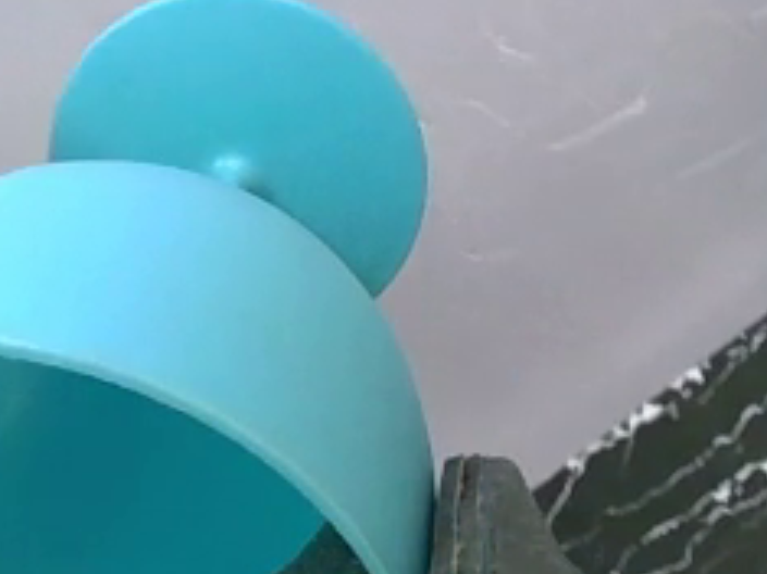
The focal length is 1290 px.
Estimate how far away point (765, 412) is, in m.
0.677
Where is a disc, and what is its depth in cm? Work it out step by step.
Location: (243, 86)
Edge pixels: (94, 44), (424, 184)
Span in the image = √((424 - 94)² + (184 - 44)²) = 358 px
Real span ≈ 6.7 cm
Distance from the camera = focal length · real span / span in the image = 1290 · 6.7 / 358 = 24.1 cm
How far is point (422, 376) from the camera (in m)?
0.718
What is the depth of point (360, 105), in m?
0.247
